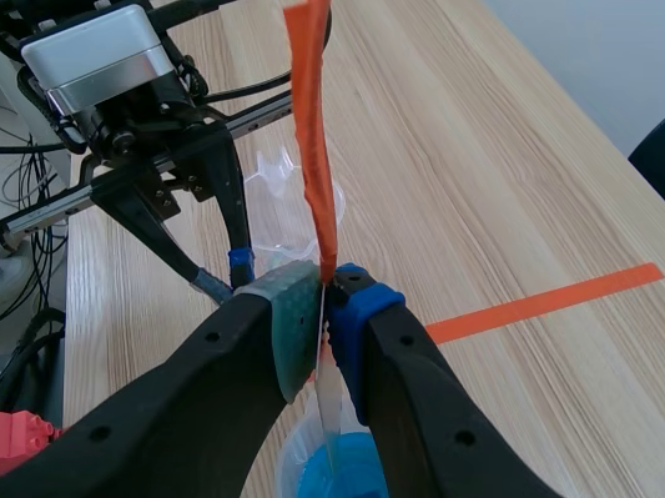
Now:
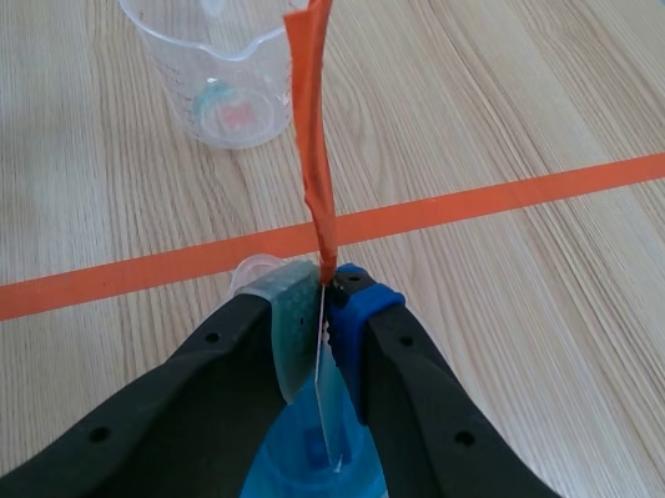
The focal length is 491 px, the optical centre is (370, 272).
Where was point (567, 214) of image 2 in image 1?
[539, 328]
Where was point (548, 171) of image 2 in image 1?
[524, 295]
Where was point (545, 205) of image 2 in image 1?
[522, 322]
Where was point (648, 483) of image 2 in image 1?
out of view
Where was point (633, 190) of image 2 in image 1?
[590, 305]
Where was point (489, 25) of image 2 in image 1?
[478, 180]
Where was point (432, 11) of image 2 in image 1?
[434, 174]
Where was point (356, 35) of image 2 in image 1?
[378, 199]
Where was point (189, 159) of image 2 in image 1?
hidden
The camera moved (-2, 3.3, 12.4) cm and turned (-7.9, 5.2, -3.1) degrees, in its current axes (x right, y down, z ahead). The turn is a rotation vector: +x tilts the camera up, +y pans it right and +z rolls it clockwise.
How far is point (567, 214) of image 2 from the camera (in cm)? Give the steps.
Same point in image 1: (539, 328)
Lens distortion: small
With the camera's turn undone = (539, 328) rotated by (7.9, -5.2, 3.1) degrees = (488, 267)
Disparity in x = 488 - 567 = -79 px
Pixels from centre = 488 - 370 = 118 px
Depth = (focal length * move right - pixels from centre * move ahead) / disparity = (491 * (-2) - 118 * 12.4) / (-79) = (-982 - 1463.2) / (-79) = -2445.2 / (-79) = 31.0 cm
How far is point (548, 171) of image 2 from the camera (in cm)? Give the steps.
Same point in image 1: (524, 295)
Lens distortion: small
With the camera's turn undone = (524, 295) rotated by (7.9, -5.2, 3.1) degrees = (477, 234)
Disparity in x = 477 - 548 = -71 px
Pixels from centre = 477 - 370 = 107 px
Depth = (focal length * move right - pixels from centre * move ahead) / disparity = (491 * (-2) - 107 * 12.4) / (-71) = (-982 - 1326.8) / (-71) = -2308.8 / (-71) = 32.5 cm
